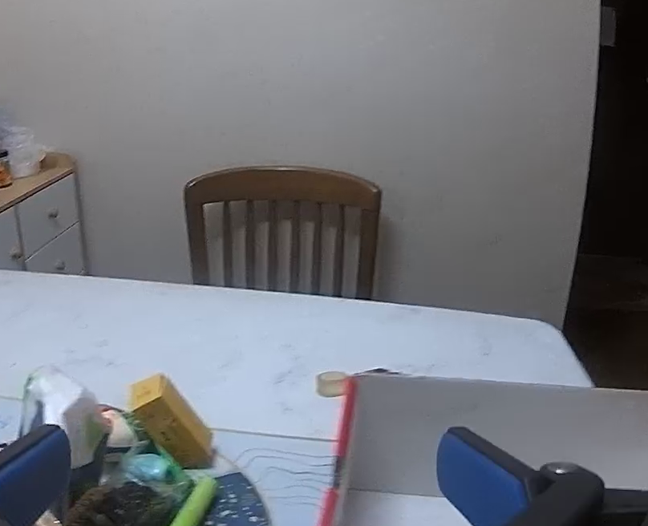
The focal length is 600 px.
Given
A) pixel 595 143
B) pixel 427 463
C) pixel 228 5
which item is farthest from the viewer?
pixel 595 143

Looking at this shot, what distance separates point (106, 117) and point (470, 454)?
1.46 metres

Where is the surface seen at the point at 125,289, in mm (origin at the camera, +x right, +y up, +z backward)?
(-274, -35, -797)

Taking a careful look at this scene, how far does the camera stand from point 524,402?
1.349 ft

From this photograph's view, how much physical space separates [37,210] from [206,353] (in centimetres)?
83.5

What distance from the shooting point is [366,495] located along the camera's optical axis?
44.6cm

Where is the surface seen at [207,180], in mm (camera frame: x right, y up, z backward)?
(-264, 189, -1339)

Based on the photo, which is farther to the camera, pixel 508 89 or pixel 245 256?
pixel 245 256

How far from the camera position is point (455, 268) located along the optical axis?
4.864ft

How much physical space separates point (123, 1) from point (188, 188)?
1.641 ft

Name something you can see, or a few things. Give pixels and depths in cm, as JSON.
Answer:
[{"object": "red-and-white open box", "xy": [526, 428], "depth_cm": 41.6}]

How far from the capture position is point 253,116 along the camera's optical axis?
1.38m

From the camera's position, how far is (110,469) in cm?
45.7

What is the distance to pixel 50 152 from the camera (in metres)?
1.44

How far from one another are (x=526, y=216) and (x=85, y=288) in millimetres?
1054

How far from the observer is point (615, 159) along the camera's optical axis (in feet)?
9.27

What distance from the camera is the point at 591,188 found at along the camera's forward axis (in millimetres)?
2873

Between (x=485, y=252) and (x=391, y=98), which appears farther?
(x=485, y=252)
